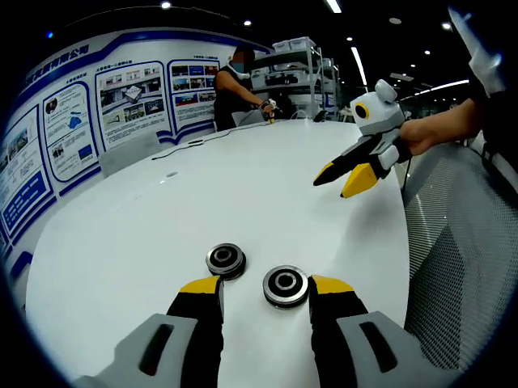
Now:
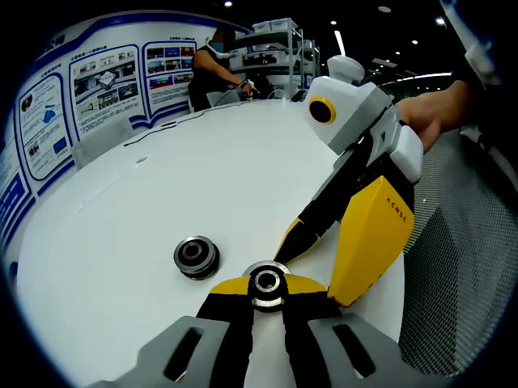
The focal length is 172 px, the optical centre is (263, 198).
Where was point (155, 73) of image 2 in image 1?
[181, 90]
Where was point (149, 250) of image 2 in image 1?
[180, 254]
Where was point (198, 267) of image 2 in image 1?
[227, 268]
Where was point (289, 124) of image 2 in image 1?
[311, 145]
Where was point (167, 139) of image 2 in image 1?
[196, 156]
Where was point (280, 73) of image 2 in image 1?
[302, 93]
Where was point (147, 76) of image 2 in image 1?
[173, 93]
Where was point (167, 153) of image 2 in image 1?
[196, 169]
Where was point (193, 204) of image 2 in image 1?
[223, 216]
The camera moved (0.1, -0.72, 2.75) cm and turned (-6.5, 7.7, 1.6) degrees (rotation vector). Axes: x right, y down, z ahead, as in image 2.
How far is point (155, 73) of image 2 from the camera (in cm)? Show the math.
In image 1: (181, 90)
Lens distortion: too large to triangulate
Depth by eye ≈ 142.9 cm
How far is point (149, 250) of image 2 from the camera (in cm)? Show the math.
In image 1: (180, 254)
Lens distortion: too large to triangulate
Depth by eye ≈ 16.3 cm
